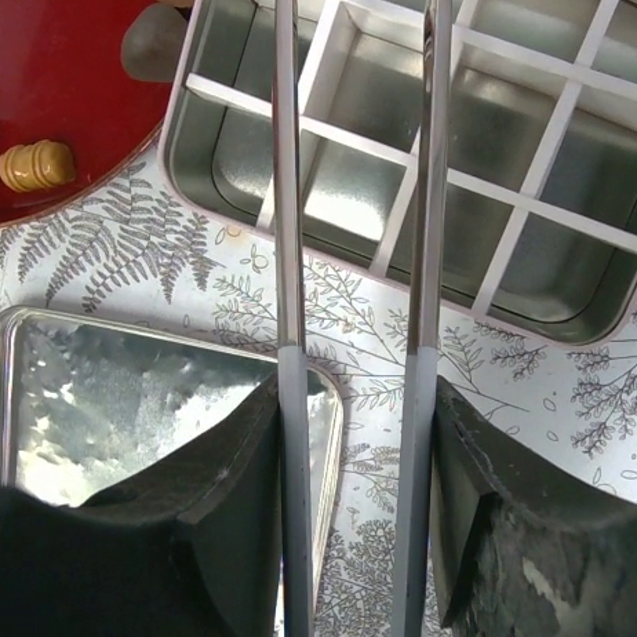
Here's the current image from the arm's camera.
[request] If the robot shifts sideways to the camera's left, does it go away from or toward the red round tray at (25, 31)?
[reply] toward
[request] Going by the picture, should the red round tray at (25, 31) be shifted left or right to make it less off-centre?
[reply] right
